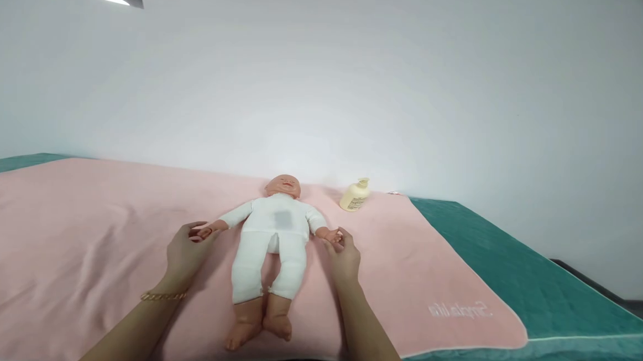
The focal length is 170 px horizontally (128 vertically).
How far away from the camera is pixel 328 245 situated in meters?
0.41

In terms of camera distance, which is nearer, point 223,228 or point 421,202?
point 223,228

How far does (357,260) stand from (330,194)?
0.38m

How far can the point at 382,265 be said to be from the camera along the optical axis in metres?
0.45

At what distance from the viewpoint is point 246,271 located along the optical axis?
31.6 centimetres

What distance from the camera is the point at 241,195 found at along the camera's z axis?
577 millimetres

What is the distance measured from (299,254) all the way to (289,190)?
233mm

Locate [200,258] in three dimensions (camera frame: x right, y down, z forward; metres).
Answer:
(-0.229, 0.195, 0.318)

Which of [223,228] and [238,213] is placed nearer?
[223,228]

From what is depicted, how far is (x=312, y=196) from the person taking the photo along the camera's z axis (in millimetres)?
642

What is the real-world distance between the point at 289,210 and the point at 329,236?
0.437ft

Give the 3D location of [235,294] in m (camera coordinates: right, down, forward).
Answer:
(-0.145, 0.254, 0.291)

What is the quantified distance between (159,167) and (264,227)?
73.0 cm

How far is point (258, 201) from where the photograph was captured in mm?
497

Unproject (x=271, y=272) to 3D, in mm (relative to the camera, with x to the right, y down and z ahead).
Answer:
(-106, 257, 369)

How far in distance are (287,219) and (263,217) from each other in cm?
5.9

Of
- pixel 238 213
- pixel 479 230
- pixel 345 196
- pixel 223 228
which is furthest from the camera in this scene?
pixel 479 230

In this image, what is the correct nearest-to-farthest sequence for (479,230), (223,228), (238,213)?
(223,228) < (238,213) < (479,230)

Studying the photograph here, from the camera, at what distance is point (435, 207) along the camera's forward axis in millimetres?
822

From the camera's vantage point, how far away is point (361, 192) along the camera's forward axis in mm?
574

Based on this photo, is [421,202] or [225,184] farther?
[421,202]

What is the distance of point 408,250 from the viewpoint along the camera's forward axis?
515mm

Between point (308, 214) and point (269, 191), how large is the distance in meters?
0.15
